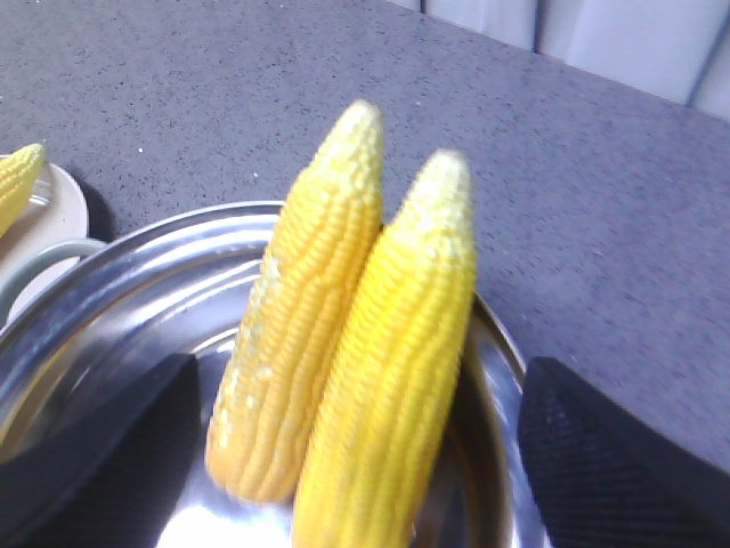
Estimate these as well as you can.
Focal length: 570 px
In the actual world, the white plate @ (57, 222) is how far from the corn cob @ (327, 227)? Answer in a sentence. The actual distance between the white plate @ (57, 222) and the corn cob @ (327, 227) is close to 0.331 m.
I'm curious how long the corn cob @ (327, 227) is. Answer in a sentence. Based on the photo, the length of the corn cob @ (327, 227) is estimated at 0.163 m.
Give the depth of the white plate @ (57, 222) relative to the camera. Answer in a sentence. The depth at the white plate @ (57, 222) is 0.450 m.
